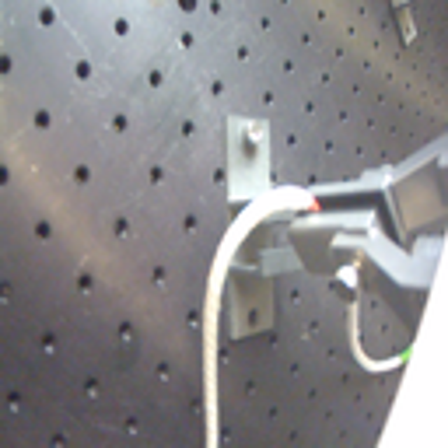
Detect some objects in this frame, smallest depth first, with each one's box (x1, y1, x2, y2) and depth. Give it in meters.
- silver screw: [245, 122, 266, 150]; 0.188 m
- gray metal bracket: [228, 116, 273, 340]; 0.189 m

